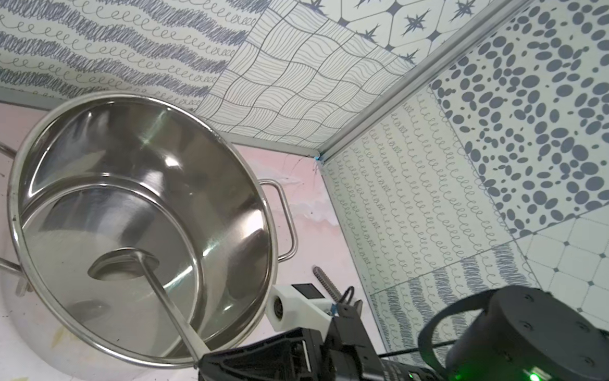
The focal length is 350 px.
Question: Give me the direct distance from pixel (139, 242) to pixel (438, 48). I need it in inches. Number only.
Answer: 25.6

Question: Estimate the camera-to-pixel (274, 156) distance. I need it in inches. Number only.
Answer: 30.3

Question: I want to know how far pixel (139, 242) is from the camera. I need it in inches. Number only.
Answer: 17.7

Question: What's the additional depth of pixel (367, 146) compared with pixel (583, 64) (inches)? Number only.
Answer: 9.6

